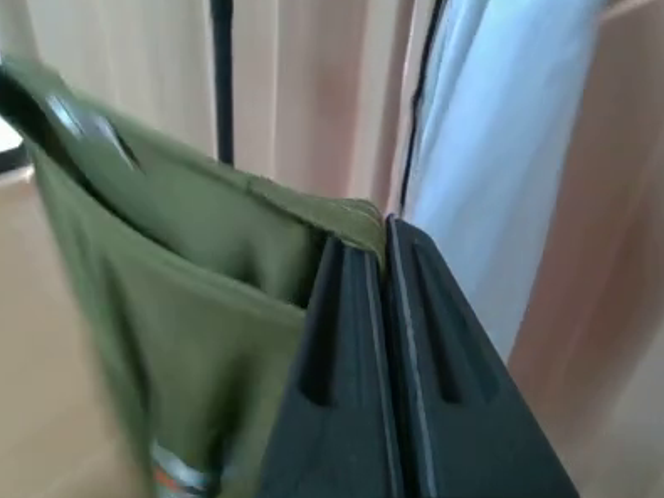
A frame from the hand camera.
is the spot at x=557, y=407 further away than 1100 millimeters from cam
No.
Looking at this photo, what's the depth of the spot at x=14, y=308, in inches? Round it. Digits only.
47
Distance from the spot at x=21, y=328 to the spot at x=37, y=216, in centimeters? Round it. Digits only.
43
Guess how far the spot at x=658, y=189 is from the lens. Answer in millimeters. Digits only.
495
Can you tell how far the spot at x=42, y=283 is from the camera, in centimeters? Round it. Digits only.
125
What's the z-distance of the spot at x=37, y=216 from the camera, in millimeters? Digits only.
1461
